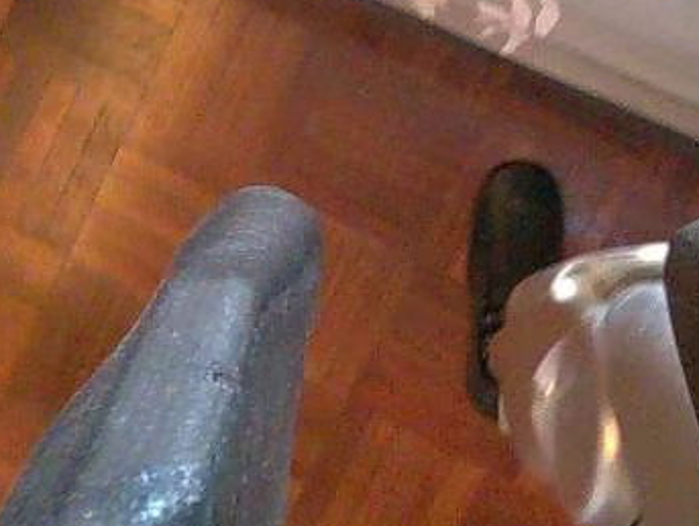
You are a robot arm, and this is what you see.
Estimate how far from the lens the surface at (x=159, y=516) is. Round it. 6 cm
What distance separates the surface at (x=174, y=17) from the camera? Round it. 67 cm
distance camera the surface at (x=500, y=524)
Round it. 70 cm
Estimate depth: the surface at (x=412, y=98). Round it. 65 cm
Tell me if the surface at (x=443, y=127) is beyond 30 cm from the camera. yep
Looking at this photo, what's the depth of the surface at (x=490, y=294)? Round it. 64 cm
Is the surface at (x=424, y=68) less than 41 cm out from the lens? nope
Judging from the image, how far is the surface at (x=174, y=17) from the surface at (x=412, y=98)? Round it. 20 cm
